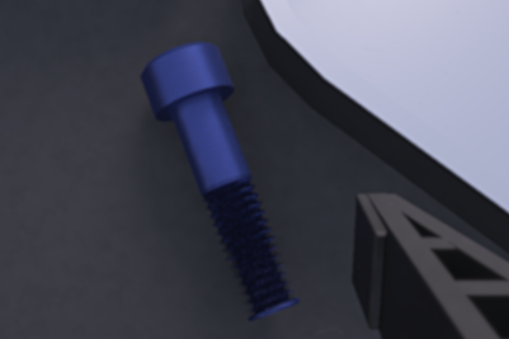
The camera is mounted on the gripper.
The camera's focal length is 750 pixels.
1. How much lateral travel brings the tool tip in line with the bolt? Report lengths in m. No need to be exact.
Right 0.01 m.
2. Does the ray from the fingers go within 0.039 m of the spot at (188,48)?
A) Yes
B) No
A
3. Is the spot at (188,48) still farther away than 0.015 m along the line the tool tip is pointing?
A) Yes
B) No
A
